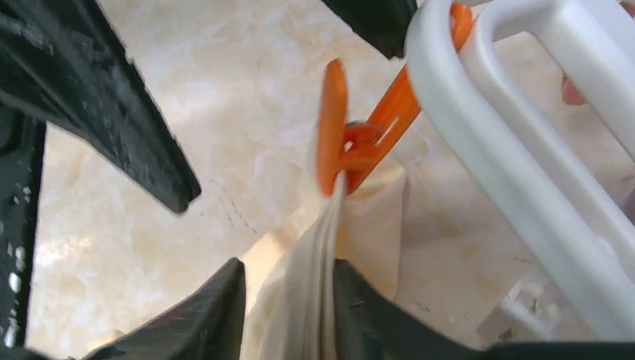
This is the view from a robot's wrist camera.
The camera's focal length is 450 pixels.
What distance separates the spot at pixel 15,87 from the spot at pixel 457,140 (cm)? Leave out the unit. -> 9.7
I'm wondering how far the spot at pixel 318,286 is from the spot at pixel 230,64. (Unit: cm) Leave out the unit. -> 20.5
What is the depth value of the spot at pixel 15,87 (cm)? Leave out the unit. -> 9.6
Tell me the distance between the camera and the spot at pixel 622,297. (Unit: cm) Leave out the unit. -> 8.4
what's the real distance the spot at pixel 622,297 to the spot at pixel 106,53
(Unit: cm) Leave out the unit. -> 10.3
